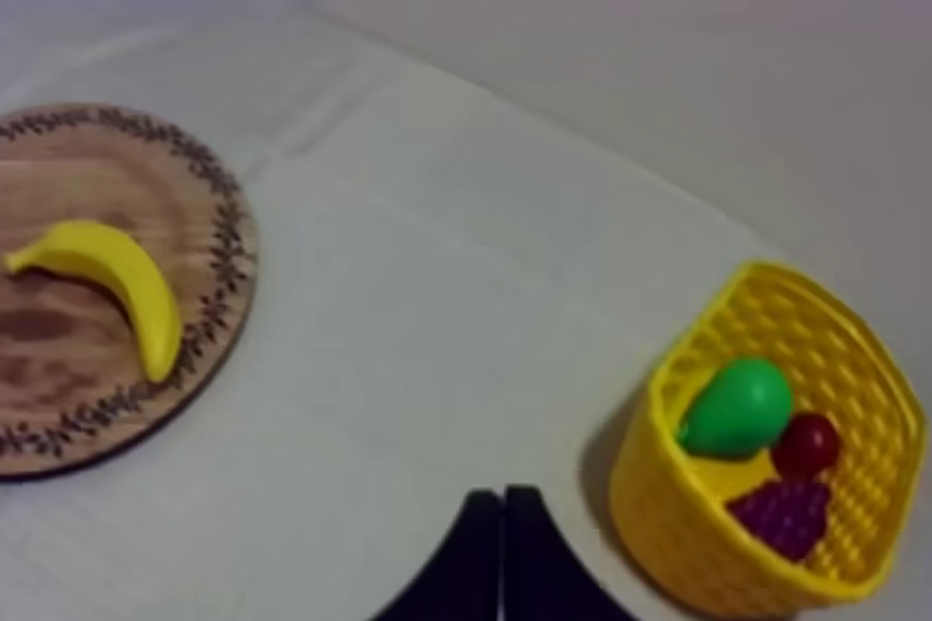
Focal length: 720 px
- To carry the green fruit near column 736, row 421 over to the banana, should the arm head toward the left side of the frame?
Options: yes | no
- yes
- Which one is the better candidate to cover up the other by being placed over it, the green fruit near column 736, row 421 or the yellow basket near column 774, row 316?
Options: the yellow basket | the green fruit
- the yellow basket
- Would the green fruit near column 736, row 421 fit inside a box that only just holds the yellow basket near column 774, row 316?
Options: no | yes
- yes
